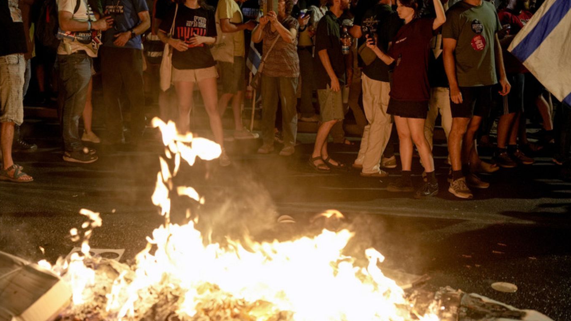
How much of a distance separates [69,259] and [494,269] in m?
3.20

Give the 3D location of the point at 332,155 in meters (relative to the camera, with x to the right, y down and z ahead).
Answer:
(0.65, -0.06, 9.47)

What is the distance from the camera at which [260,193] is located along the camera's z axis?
7366mm

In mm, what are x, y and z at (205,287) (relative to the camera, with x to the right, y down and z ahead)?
(-466, 743, 3997)

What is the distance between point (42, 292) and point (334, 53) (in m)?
5.55

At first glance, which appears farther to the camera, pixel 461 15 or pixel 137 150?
pixel 137 150

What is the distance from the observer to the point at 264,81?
9.32 metres

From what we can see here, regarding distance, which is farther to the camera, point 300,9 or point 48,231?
point 300,9

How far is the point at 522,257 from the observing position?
5.73 m

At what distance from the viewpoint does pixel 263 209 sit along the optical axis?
6790mm

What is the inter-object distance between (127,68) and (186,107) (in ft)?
4.29

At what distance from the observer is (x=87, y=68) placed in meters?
8.29

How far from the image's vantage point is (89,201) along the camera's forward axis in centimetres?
675

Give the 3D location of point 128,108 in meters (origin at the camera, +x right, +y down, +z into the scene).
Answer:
(-2.68, -0.88, 11.60)

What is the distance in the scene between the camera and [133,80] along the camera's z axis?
30.9 ft

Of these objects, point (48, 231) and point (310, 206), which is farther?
point (310, 206)

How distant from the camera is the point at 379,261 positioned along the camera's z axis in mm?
5411

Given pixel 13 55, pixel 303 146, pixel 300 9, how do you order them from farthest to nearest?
pixel 300 9 > pixel 303 146 > pixel 13 55

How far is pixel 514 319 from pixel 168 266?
2.23 meters

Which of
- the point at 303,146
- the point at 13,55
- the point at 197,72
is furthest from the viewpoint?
the point at 303,146

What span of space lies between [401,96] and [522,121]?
3.30 m

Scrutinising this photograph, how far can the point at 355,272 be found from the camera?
179 inches

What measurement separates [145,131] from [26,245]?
509 cm
